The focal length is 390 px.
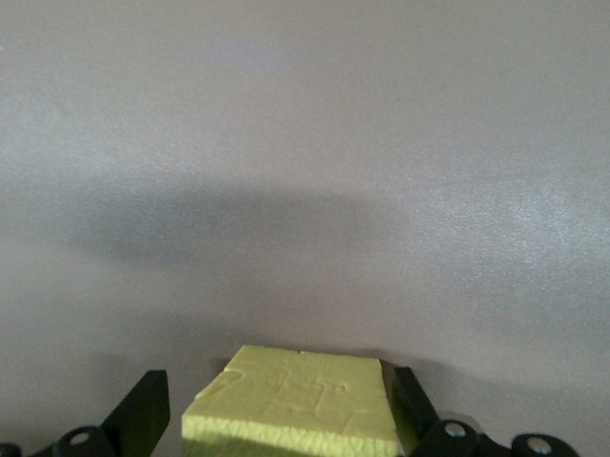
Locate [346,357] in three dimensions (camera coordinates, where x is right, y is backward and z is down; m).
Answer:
(0.017, -0.162, 0.055)

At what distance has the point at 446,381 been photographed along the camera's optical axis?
0.160m

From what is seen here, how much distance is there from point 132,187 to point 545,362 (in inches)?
7.59

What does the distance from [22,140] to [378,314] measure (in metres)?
0.183

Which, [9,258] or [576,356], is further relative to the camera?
[9,258]

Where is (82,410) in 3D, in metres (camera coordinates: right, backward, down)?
(-0.105, -0.179, 0.086)

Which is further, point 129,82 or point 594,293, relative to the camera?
point 129,82

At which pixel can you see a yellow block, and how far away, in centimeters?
(296, 410), 11.5 centimeters

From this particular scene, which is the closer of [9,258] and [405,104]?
[405,104]

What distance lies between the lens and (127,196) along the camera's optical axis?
0.576 ft

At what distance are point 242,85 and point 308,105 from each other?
30 mm

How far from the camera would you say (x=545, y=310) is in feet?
0.508

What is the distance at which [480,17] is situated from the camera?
15.7 cm

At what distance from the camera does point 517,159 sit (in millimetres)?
156

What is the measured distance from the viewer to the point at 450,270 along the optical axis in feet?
0.522

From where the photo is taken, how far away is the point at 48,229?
180 mm

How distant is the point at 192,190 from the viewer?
0.172m

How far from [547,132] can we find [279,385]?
0.143 metres
